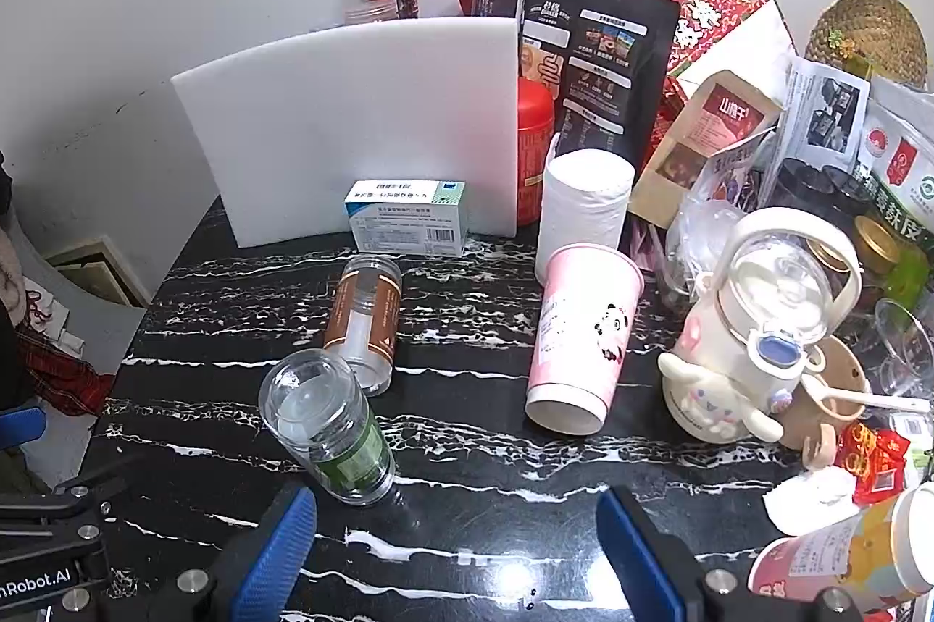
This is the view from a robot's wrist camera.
> Which side of the green label at <367, 457>, right or left from the camera's view, is nearer to the pink paper cup at <593, 294> for a hand to reach in?
right
> From the camera's view, would pushing the cream kettle at <733, 368> on its left side make it slide toward the green label at <367, 457>?
no
> Would turning the camera right reduce the error in centring the cream kettle at <733, 368>?
yes
> Going from the bottom of the image toward the top, which do you get to later: the pink paper cup at <593, 294> or the green label at <367, 457>?
the pink paper cup
